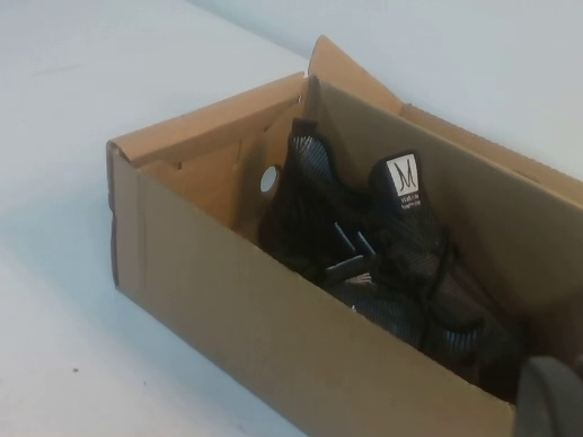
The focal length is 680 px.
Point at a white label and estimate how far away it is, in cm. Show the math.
Pixel: (402, 168)
Opposite edges: (399, 157), (411, 193)
Span in pixels = √((411 - 399)² + (193 - 157)²) = 38 px
Physical span ≈ 2.8 cm
Distance from the camera = focal length × physical span / span in pixels = 680 × 2.8 / 38 = 50.1 cm
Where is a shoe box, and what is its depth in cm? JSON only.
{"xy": [575, 259], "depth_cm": 50.0}
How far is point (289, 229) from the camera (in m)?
0.56
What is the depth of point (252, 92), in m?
0.54
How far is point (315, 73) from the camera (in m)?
0.57
